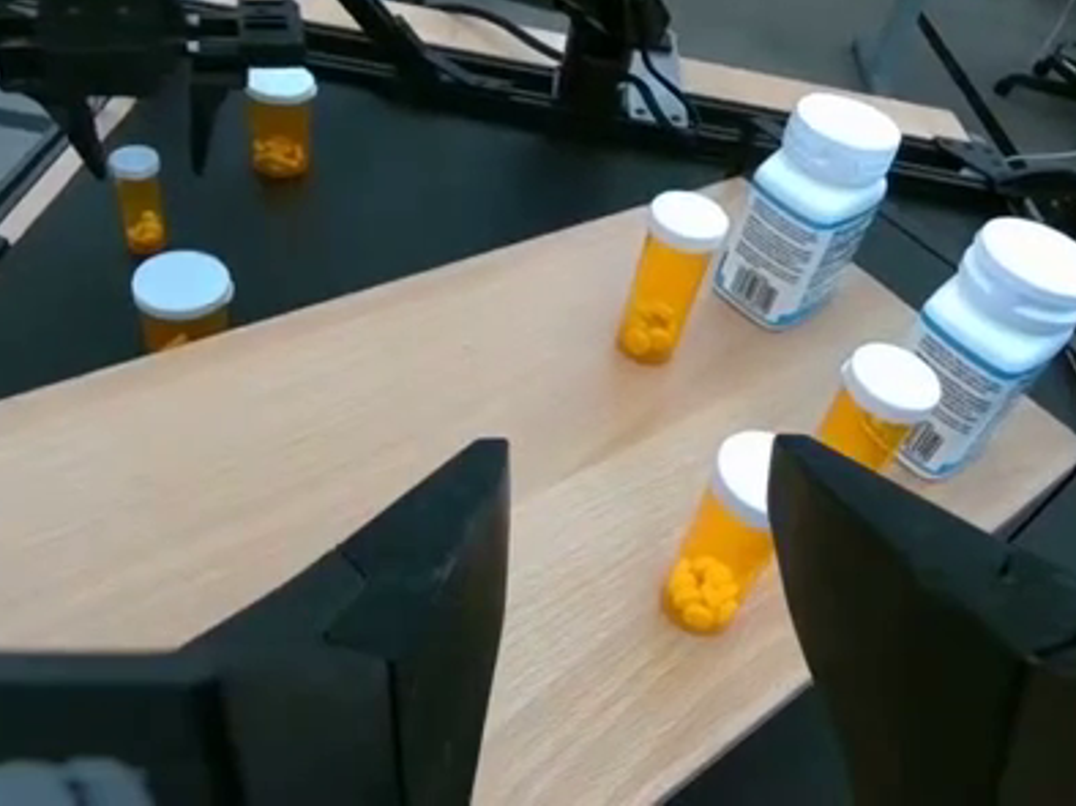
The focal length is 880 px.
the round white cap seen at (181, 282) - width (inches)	1.8
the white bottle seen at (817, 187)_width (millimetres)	49
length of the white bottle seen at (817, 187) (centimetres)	9.0
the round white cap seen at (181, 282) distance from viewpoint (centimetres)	42.9
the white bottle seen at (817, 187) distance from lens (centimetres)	31.7
